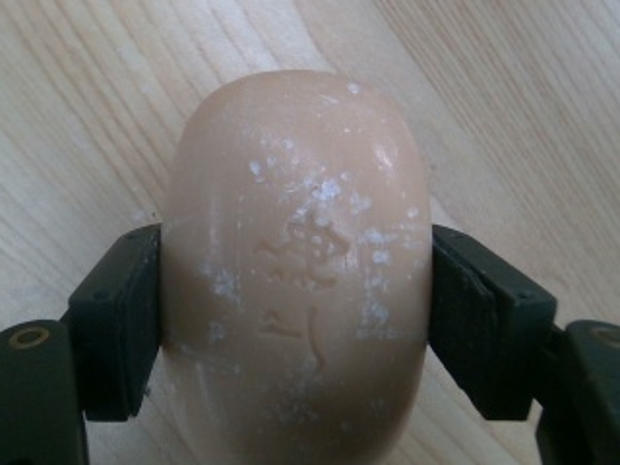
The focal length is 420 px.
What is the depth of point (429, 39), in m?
0.12
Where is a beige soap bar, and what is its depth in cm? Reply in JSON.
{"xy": [295, 248], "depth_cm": 7.3}
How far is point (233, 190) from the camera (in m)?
0.07
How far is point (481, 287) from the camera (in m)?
0.07
